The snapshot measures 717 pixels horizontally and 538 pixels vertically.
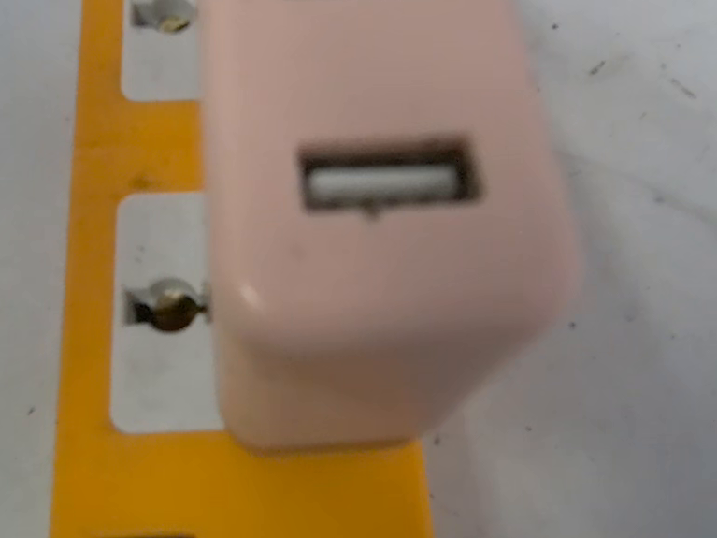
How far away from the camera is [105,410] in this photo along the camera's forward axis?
7.7cm

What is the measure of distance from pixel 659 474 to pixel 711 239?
43 millimetres

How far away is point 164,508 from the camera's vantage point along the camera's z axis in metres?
0.073

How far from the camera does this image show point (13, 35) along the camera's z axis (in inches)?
5.65

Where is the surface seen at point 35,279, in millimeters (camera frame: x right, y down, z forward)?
(-67, 2, 121)

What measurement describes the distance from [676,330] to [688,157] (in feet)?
0.113

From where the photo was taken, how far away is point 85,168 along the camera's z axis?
89 mm

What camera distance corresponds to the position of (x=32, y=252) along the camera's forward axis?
12.3 centimetres

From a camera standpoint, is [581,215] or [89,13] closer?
[89,13]

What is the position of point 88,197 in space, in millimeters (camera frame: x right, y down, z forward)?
(-40, -10, 88)

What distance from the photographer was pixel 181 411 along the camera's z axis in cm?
7.8

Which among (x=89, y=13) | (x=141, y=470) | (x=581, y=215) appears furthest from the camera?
(x=581, y=215)

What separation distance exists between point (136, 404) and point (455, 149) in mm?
52

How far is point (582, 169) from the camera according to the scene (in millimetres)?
137

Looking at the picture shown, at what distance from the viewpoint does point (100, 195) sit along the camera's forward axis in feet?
0.288

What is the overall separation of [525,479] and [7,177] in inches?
4.68

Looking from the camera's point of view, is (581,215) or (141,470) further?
(581,215)

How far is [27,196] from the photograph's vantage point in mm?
128

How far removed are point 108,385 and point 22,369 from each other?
0.049 metres

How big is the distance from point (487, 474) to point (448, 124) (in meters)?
0.080

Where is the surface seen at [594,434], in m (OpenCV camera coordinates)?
(0.039, 0.027, 0.118)

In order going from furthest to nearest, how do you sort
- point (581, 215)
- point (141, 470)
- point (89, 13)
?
1. point (581, 215)
2. point (89, 13)
3. point (141, 470)
